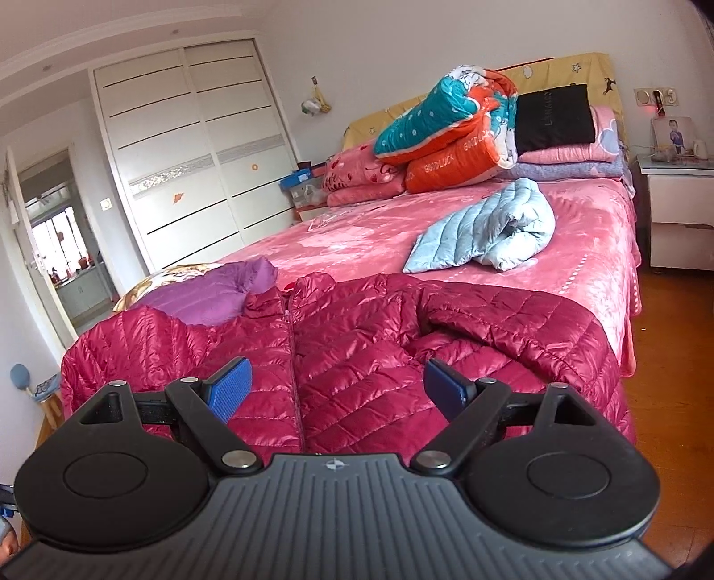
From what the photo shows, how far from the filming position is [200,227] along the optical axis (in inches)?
97.73

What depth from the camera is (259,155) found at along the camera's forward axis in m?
2.677

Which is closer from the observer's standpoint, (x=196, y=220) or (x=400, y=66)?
(x=400, y=66)

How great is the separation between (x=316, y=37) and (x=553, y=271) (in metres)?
2.472

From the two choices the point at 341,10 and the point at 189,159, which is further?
the point at 189,159

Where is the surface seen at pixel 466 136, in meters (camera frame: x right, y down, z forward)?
(0.400, -0.532, 1.009)

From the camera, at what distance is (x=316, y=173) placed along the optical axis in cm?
254.8

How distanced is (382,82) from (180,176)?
167.5 centimetres

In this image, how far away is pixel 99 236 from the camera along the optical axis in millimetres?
2123

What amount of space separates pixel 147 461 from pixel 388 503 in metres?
0.047

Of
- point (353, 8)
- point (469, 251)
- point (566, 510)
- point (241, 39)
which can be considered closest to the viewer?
point (566, 510)

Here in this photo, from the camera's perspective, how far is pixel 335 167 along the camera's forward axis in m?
1.798

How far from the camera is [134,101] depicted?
1.959 m

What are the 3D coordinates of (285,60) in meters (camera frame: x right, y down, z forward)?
(-0.527, -1.944, 2.288)

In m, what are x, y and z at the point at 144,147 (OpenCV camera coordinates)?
(-1.598, -1.144, 2.113)

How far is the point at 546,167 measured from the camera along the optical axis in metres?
0.905

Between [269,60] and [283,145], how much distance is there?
0.838m

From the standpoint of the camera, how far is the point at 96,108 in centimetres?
178.0

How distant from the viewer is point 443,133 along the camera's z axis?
1051 mm

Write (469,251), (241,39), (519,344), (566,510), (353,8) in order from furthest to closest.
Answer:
(241,39) > (353,8) > (469,251) > (519,344) > (566,510)

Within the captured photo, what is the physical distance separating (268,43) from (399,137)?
210.0cm

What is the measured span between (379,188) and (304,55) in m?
1.540
